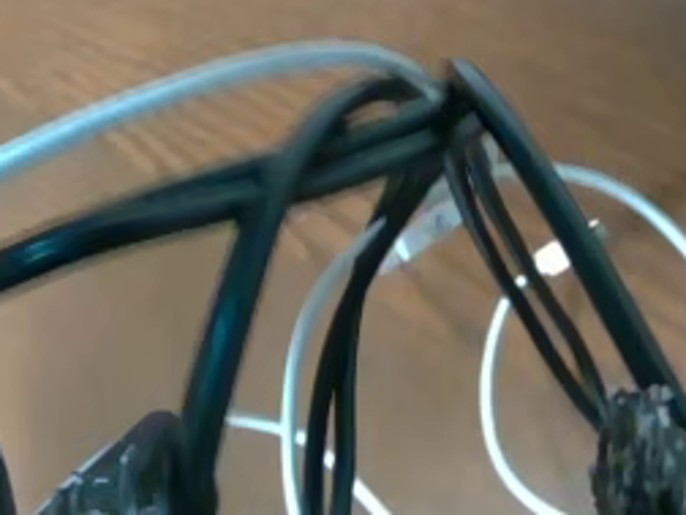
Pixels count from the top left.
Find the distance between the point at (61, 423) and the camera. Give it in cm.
Roughly 49.6 centimetres

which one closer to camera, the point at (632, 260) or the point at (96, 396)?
The point at (632, 260)

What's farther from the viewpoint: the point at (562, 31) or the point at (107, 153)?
The point at (107, 153)

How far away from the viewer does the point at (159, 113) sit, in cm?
Roughly 52.1 centimetres

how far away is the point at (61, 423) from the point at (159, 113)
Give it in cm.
Roughly 18.3 centimetres

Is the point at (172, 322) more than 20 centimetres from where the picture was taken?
Yep

